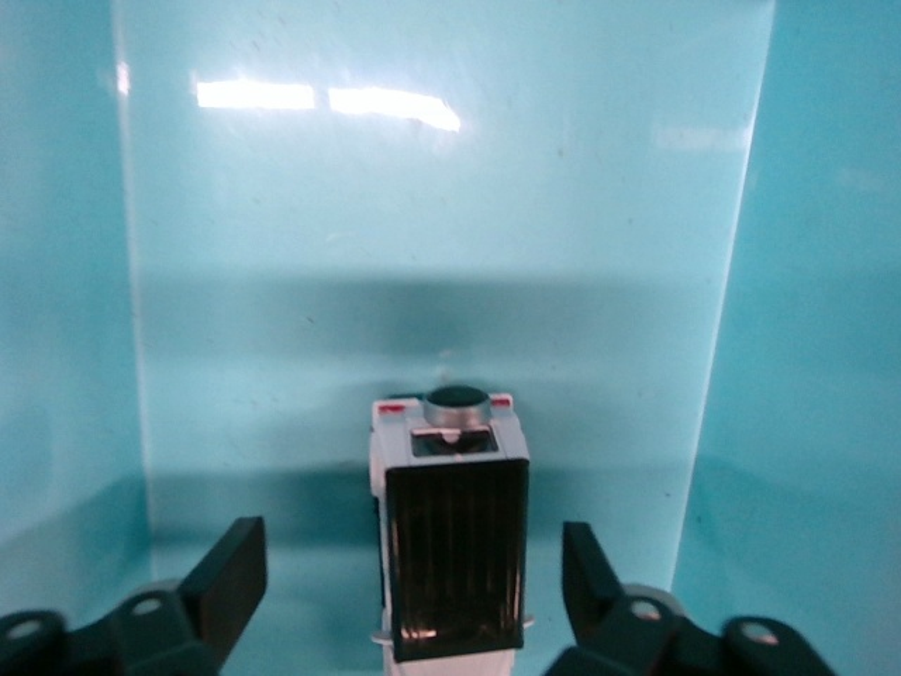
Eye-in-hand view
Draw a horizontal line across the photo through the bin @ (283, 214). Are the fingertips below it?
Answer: yes
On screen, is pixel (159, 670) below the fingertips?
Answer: yes
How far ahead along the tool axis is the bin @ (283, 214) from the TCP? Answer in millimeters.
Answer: 34 millimeters
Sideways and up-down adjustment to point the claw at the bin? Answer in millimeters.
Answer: 47 millimeters left, 99 millimeters up
